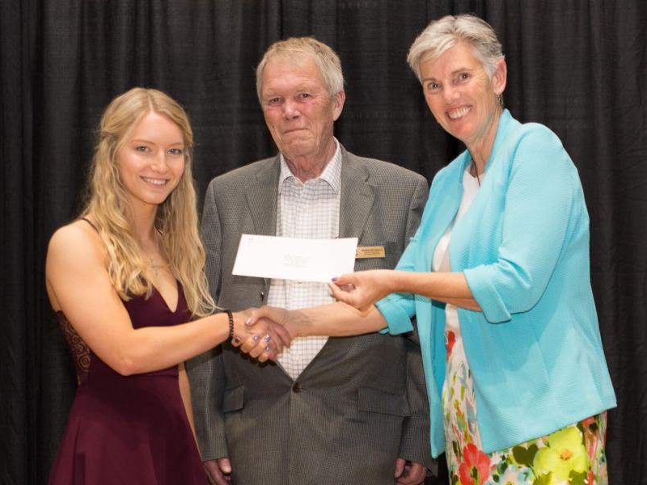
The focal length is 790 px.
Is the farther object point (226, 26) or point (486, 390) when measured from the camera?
point (226, 26)

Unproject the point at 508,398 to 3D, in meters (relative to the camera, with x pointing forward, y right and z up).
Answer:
(2.12, 0.50, -0.42)

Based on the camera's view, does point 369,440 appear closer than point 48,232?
Yes

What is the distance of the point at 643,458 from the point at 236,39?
3004 millimetres

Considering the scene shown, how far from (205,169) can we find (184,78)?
19.5 inches

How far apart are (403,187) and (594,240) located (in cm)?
151

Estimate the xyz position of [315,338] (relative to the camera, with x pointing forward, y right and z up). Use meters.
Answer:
(2.87, -0.03, -0.35)

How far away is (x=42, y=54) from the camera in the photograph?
4.24 m

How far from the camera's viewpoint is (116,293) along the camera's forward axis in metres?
2.30

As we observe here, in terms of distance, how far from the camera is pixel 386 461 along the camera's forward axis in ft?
9.26

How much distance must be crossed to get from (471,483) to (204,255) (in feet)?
3.84

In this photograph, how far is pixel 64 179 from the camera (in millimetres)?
4176

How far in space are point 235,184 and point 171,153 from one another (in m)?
0.44

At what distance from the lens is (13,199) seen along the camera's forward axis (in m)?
4.15

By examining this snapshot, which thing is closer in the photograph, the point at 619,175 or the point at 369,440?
the point at 369,440

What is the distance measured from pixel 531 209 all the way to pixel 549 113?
2114 millimetres

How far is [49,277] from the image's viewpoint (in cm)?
231

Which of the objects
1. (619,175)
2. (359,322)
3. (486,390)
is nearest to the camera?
(486,390)

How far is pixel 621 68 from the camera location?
13.1 ft

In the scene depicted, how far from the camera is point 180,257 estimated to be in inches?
105

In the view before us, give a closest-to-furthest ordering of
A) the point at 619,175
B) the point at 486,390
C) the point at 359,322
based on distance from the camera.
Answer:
the point at 486,390
the point at 359,322
the point at 619,175

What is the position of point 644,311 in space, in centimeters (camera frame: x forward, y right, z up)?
(398, 162, -35)

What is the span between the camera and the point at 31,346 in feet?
13.8
